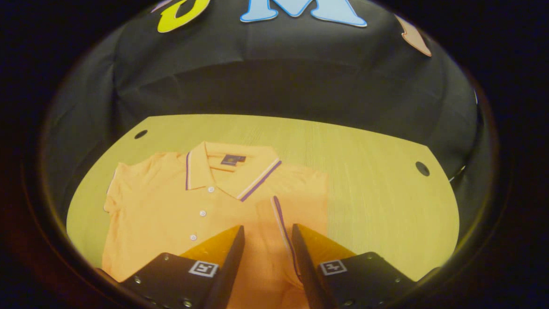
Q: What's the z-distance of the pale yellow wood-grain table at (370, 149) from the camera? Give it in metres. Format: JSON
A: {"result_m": 0.304}
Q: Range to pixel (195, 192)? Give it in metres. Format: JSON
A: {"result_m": 0.201}
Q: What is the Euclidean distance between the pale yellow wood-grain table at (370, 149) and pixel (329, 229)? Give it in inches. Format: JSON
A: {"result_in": 9.6}
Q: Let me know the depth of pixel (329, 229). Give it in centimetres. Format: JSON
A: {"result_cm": 16.4}
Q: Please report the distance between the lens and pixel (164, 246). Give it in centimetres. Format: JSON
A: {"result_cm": 12.2}
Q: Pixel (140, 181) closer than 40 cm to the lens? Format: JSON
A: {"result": true}
